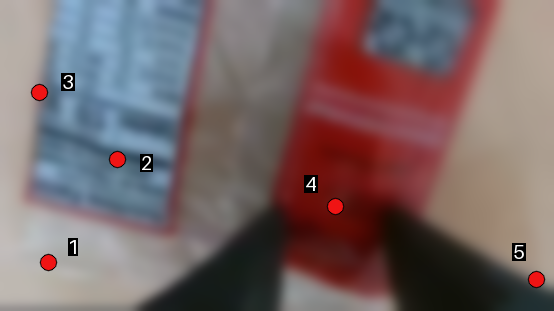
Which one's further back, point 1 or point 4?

point 1

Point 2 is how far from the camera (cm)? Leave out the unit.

11.2

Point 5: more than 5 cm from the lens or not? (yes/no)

yes

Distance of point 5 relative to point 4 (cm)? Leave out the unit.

6.7

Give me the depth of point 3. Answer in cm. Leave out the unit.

11.3

